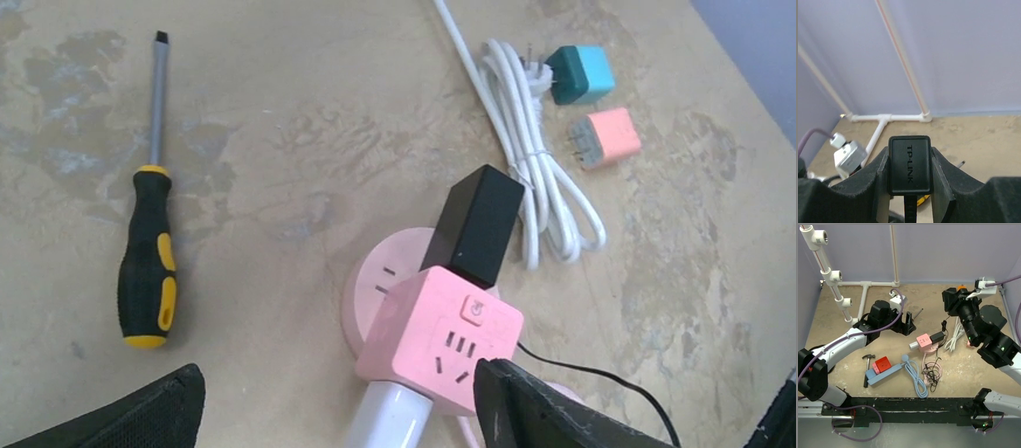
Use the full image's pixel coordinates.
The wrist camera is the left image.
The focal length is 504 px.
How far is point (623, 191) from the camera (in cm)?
42.3
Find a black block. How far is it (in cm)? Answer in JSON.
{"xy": [475, 223], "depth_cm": 28.0}
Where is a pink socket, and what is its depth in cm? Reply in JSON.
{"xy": [444, 339], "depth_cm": 24.3}
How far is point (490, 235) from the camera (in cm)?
28.3
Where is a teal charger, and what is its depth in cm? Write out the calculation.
Position in the image: (579, 73)
Opposite edges: (574, 46), (586, 103)
Size in pixels = √((586 − 574)² + (103 − 46)²) = 58 px
Actual size ≈ 4.6 cm
Depth = focal length × actual size / size in pixels = 504 × 4.6 / 58 = 40.0 cm
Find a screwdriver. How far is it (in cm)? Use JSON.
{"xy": [148, 275], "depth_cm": 25.9}
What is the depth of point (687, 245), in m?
0.44
